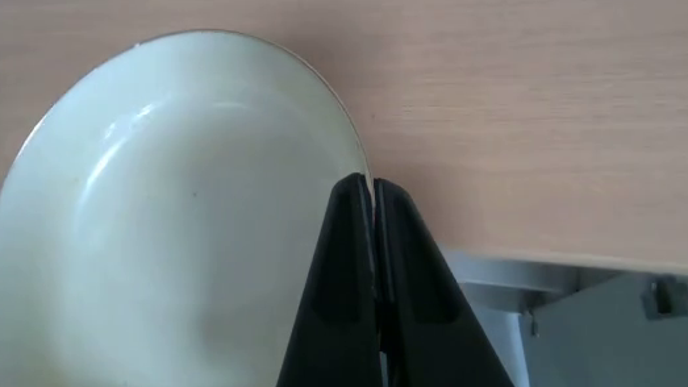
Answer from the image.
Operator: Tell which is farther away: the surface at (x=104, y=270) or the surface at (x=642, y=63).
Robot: the surface at (x=642, y=63)
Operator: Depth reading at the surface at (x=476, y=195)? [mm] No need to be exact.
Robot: about 211 millimetres
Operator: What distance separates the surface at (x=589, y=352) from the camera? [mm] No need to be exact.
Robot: about 415 millimetres
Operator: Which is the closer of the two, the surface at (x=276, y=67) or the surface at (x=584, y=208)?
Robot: the surface at (x=276, y=67)
